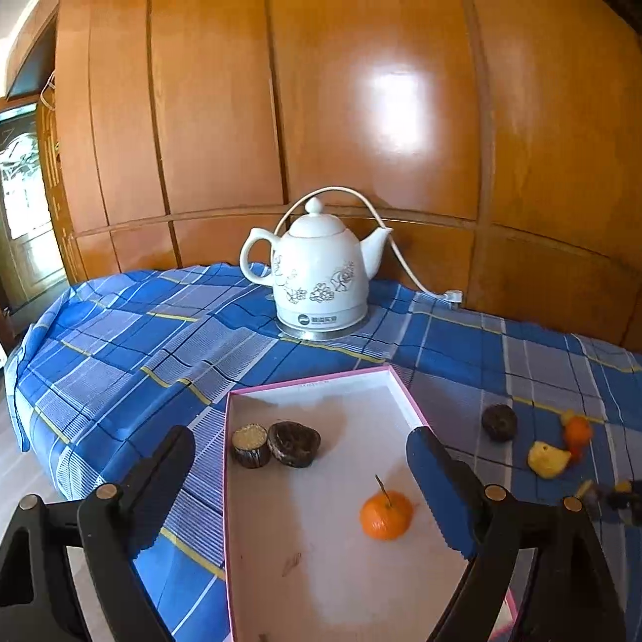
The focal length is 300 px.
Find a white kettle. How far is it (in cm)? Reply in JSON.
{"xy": [317, 277], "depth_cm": 40.4}
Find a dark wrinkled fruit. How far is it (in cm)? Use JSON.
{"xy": [294, 443], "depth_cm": 26.3}
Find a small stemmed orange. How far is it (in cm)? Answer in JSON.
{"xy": [386, 514], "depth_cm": 18.9}
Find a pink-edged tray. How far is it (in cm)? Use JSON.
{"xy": [317, 388], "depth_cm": 33.8}
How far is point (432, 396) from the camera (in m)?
0.332
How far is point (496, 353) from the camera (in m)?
0.388
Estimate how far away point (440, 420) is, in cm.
30.3
